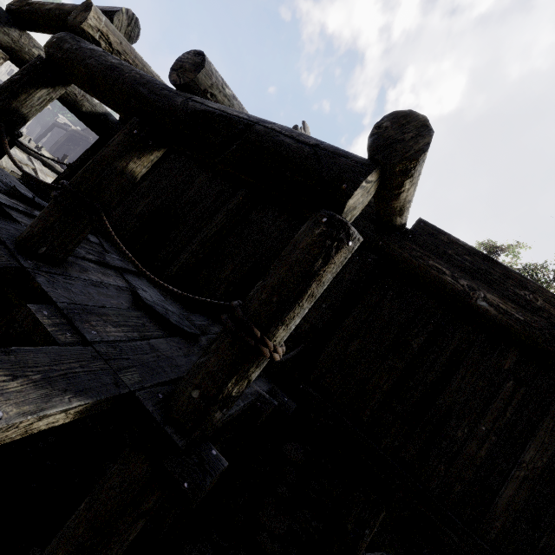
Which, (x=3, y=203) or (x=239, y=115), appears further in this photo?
(x=3, y=203)

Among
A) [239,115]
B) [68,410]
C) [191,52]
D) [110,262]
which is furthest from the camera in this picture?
[110,262]

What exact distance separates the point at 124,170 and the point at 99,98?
125 centimetres

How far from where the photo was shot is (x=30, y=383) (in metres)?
1.45

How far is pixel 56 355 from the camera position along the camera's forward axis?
173cm

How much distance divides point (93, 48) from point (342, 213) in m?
3.70

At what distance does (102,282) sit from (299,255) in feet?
8.11

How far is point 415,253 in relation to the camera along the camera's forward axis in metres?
3.80

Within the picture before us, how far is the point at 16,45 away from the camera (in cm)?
467

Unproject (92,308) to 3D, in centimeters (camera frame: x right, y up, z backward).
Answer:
(-165, -28, -248)

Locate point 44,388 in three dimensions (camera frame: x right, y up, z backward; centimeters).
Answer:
(-124, -59, -148)

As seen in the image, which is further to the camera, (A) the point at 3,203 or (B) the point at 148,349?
(A) the point at 3,203

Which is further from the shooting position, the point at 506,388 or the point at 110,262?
the point at 110,262

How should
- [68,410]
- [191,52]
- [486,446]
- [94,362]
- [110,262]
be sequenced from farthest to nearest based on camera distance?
[110,262], [486,446], [191,52], [94,362], [68,410]

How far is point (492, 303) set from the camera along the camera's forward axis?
3.48 m

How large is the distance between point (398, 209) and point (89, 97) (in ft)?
22.2

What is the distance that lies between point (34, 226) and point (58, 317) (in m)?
1.14

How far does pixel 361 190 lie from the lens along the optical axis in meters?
1.97

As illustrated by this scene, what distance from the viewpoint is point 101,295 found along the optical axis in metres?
2.82

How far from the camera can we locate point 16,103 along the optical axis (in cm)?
352

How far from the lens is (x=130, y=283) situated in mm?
3604

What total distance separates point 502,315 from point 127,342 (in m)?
4.18

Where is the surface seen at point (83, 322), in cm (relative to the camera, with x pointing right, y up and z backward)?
(-154, -35, -220)
